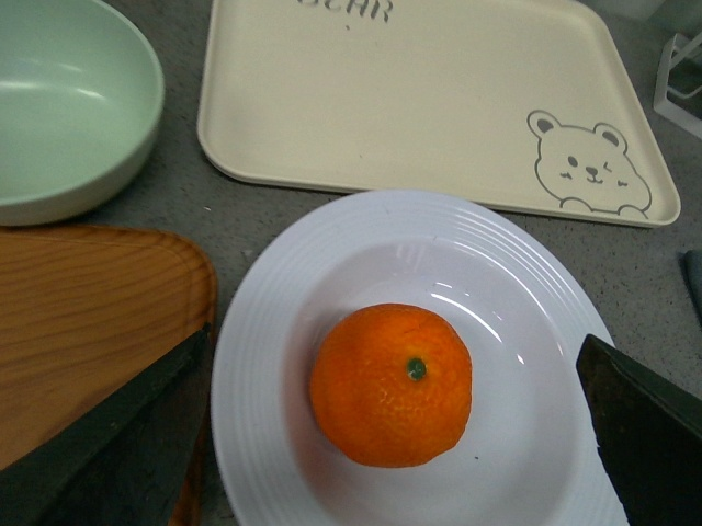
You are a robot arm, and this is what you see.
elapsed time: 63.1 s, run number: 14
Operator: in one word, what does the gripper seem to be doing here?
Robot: grasping
Operator: The plate at (x=517, y=319) — depth? Use meters. Reply in plain English.
Robot: Its depth is about 0.258 metres.
Operator: camera to pixel (x=618, y=100) distance pls
Use meters. Reply in plain English.
Robot: Roughly 0.424 metres.
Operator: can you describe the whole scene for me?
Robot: a round orange fruit, probably a mandarin, sits in a shallow white dish with dark gripper fingers on either side. around it are a pale green bowl, a brown wood-grain tray and a cream tray with a winking bear drawn on it.
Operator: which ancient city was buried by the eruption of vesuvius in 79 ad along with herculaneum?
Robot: it was pompeii.
Operator: Give the range difference of pixel (x=520, y=113) relative to pixel (x=222, y=60). Use meters. Reply in plain English.
Robot: I'd say 0.069 metres.
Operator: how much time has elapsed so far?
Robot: 63.1 seconds have elapsed.
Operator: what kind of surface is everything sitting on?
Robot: a speckled grey surface
